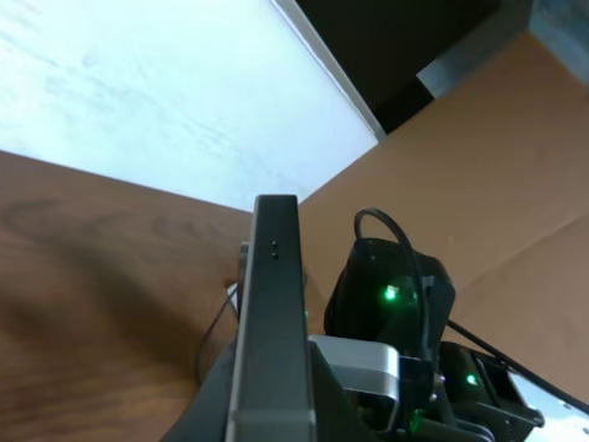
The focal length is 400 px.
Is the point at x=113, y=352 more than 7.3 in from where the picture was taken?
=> yep
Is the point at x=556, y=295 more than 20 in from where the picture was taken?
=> yep
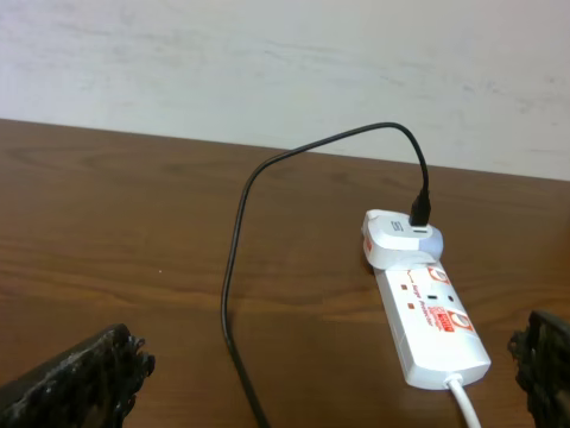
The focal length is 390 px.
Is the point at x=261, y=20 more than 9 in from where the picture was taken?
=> yep
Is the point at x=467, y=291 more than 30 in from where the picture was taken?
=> nope
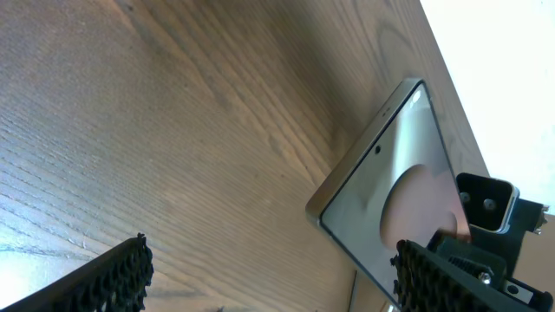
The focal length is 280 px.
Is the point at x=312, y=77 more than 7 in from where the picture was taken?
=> yep
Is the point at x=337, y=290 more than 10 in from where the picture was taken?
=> yep
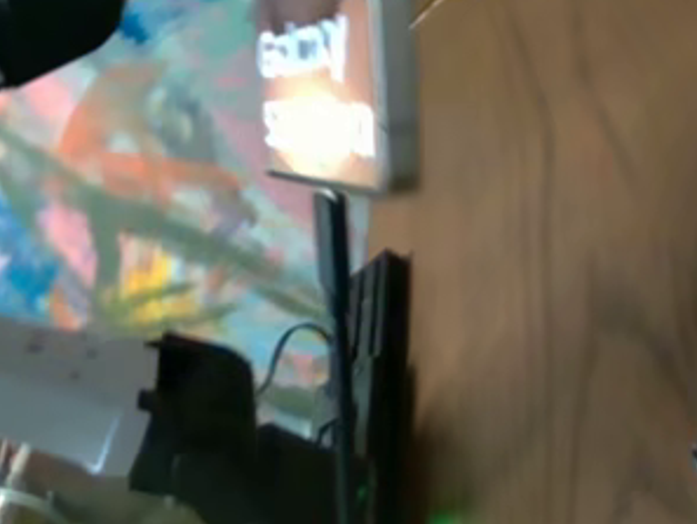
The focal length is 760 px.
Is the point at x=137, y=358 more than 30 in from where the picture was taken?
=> nope
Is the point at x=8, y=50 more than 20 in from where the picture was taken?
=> nope
